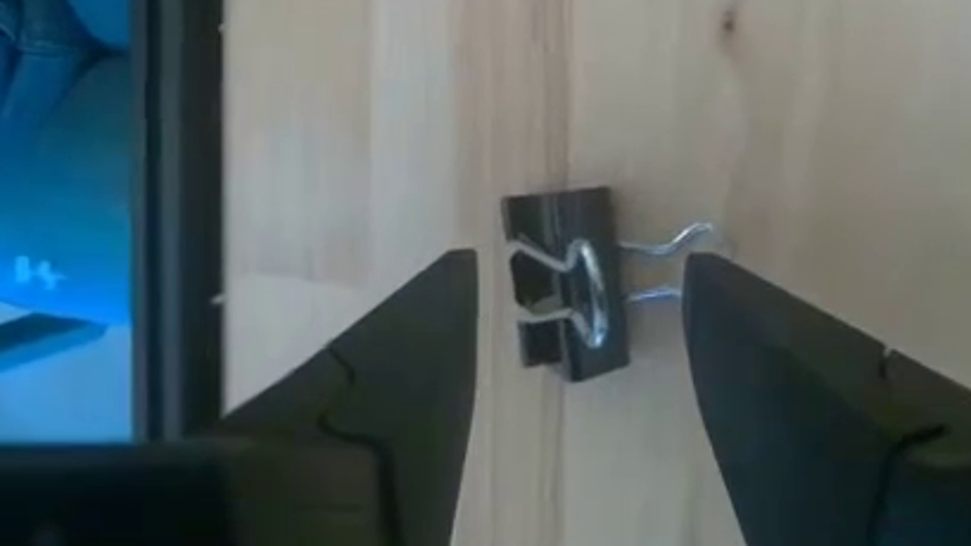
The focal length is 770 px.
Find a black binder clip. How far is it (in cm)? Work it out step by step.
Location: (566, 250)
Opposite edges: (607, 188), (626, 363)
Size in the image = √((626 - 607)² + (363 - 188)²) = 176 px
True size ≈ 3.2 cm
Distance = focal length · true size / size in the image = 770 · 3.2 / 176 = 14.0 cm
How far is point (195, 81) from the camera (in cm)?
18.6
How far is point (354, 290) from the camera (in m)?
0.17
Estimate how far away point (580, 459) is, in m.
0.15
